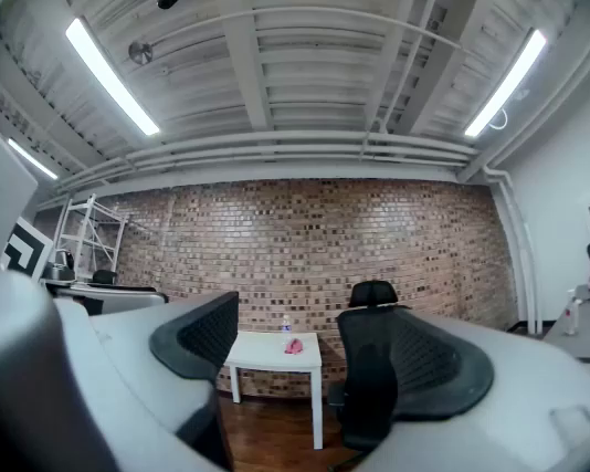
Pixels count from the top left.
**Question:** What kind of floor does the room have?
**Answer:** A dark brown wood-look floor

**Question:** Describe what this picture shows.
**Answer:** A wide-angle view of a room with a brick wall, a small white table holding a bottle and a crumpled pink item, a black office chair, and pale curved surfaces with black mesh parts in the foreground.

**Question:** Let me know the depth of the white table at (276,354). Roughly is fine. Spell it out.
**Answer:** One hundred six centimetres.

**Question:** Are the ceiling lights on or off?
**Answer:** The ceiling lights are on.

